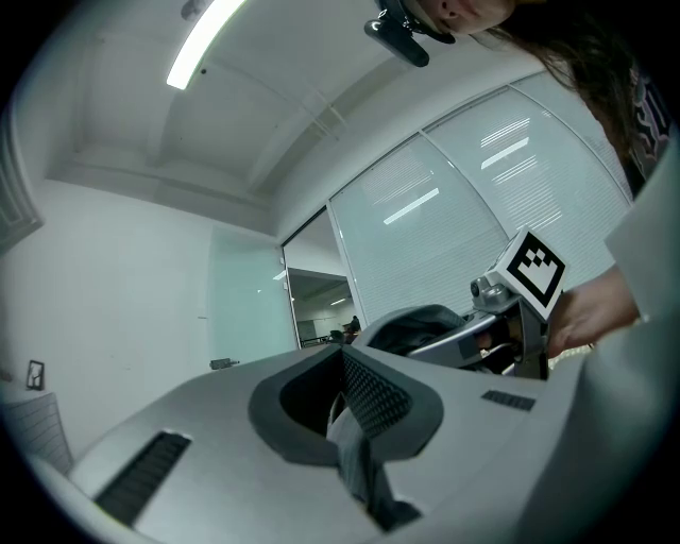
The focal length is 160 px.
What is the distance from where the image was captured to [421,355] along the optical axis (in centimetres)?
13.1

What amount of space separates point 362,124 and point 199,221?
6.723 feet

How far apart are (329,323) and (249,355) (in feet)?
3.920

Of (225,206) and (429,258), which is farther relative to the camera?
(225,206)

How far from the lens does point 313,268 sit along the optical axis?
255.3 cm

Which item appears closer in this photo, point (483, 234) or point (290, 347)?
point (483, 234)

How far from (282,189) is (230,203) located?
813 mm

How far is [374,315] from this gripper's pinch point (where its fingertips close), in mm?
1086

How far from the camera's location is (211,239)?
1.368 metres

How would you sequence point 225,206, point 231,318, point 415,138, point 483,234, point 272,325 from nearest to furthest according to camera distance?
1. point 483,234
2. point 415,138
3. point 231,318
4. point 272,325
5. point 225,206

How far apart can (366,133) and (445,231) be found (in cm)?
134.6

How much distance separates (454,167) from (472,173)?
13.5cm

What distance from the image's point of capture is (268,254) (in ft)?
6.061

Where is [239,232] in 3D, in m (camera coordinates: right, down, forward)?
(-1.161, -0.421, 1.649)

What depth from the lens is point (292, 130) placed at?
1539 mm

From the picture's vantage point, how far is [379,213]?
120.4 cm

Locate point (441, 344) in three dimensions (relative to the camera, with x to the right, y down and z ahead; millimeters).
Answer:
(91, 69, 122)

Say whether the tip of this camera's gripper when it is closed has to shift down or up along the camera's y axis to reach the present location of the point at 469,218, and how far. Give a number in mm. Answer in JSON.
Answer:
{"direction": "up", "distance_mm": 362}

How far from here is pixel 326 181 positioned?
1.638m

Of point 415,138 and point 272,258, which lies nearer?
point 415,138

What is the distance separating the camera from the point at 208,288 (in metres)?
1.200

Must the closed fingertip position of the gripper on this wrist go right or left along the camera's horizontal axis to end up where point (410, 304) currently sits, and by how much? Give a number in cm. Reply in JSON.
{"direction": "right", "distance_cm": 45.1}

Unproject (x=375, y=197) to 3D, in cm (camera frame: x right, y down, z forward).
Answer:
(29.1, -59.1, 124.2)

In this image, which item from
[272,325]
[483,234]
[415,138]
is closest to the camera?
[483,234]

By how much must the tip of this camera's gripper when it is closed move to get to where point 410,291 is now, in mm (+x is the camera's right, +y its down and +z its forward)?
(452, 98, 883)

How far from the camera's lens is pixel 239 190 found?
1.955 m

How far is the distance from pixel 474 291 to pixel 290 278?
224.1 centimetres
